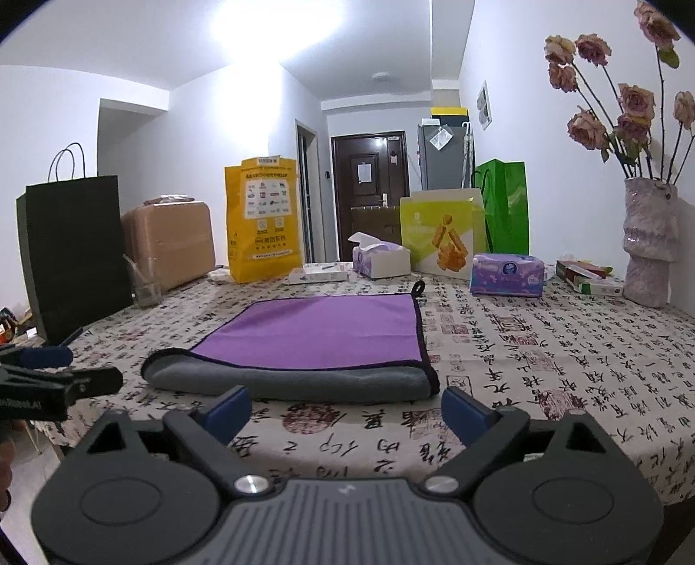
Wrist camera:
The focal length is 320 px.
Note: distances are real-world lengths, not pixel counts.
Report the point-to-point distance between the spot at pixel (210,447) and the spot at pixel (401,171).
The actual distance between the spot at pixel (210,447) and the spot at pixel (401,171) is close to 5.21 metres.

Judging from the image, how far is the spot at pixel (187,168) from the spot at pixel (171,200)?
The segment joining the spot at pixel (187,168) and the spot at pixel (171,200) has a length of 2.88 metres.

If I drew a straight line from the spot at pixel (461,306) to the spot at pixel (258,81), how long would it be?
The vector from the spot at pixel (461,306) to the spot at pixel (258,81) has a length of 3.37 metres.

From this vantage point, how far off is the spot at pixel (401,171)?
The camera sees the spot at pixel (401,171) at a depth of 4.69 metres.

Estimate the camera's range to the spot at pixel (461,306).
The estimated depth of the spot at pixel (461,306) from the camera is 0.49 metres.

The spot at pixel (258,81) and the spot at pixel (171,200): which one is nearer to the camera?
Of the spot at pixel (258,81) and the spot at pixel (171,200), the lower depth value goes to the spot at pixel (171,200).

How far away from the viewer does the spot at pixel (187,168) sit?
The spot at pixel (187,168) has a depth from the camera of 2.99 metres.

